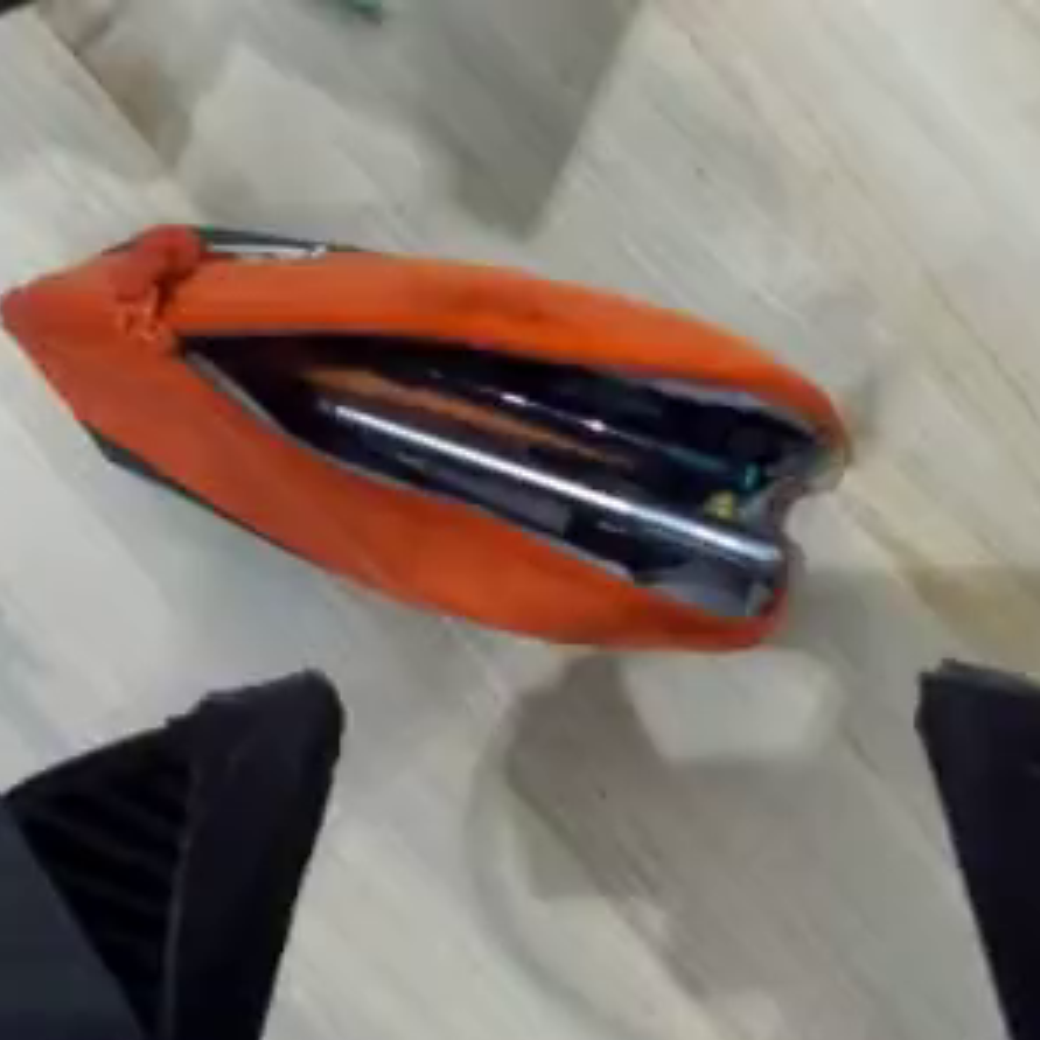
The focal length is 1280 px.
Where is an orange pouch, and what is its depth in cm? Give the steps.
Pixel: (491, 435)
Edges: (3, 323), (781, 518)
Span in pixels = sqrt((781 - 3)**2 + (518 - 323)**2) = 802 px
Actual span ~ 21.9 cm
Depth = focal length * actual span / span in pixels = 1280 * 21.9 / 802 = 35.0 cm
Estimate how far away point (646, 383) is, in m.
0.309
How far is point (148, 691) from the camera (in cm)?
41.5
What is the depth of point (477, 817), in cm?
40.7
